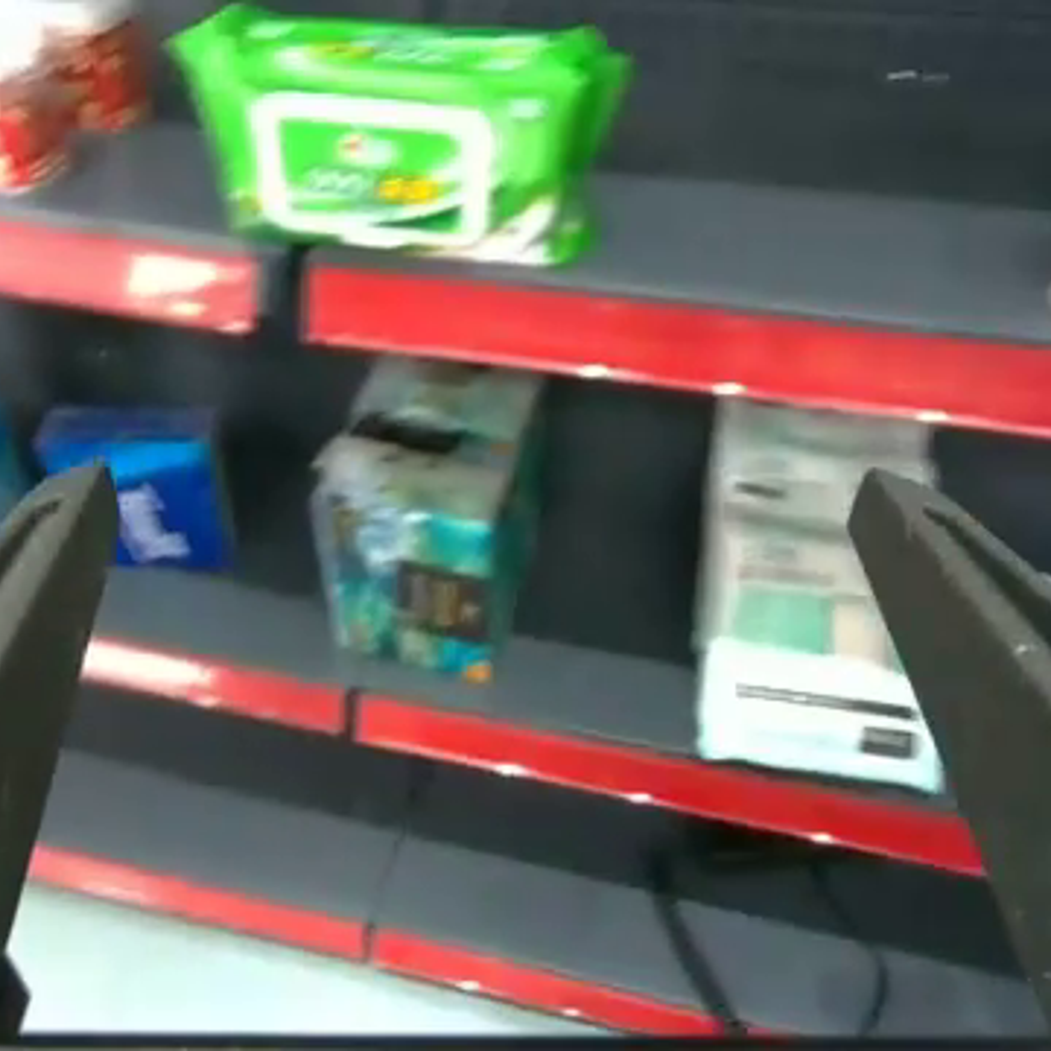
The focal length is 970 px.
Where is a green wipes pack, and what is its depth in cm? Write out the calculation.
Position in the image: (404, 135)
Opposite edges: (202, 120), (595, 149)
Size in pixels = sqrt((595 - 202)^2 + (149 - 120)^2) = 394 px
True size ≈ 19.4 cm
Depth = focal length * true size / size in pixels = 970 * 19.4 / 394 = 47.8 cm
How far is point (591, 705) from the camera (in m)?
0.773
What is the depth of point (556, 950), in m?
0.983
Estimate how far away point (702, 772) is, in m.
0.728
